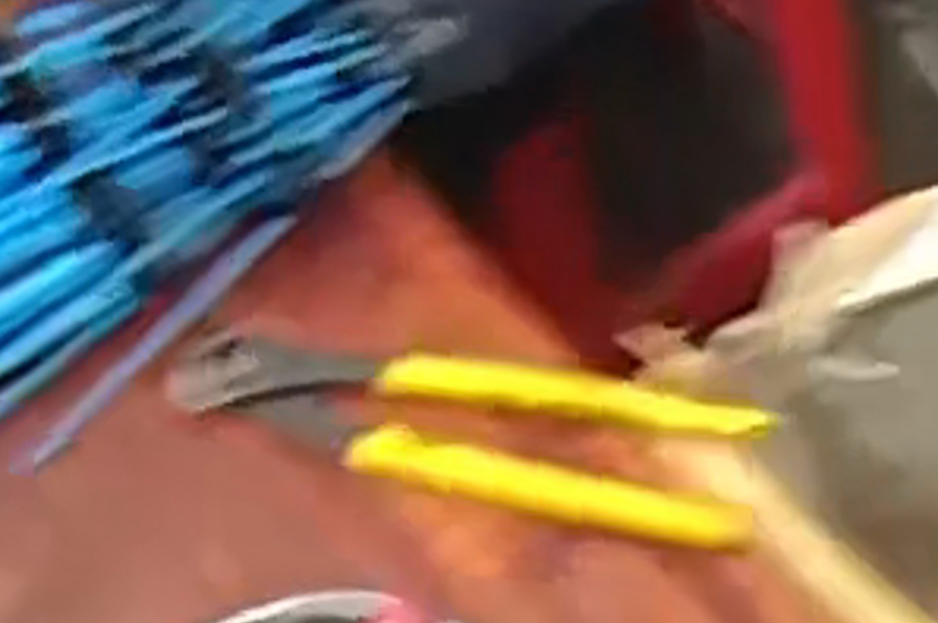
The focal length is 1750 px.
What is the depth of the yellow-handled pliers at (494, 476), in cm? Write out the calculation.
Edges: (167, 396), (751, 518)
True size across the view ≈ 20.4 cm
Size in the image = √((751 − 167)² + (518 − 396)²) = 597 px
Depth = focal length × true size / size in the image = 1750 × 20.4 / 597 = 59.8 cm
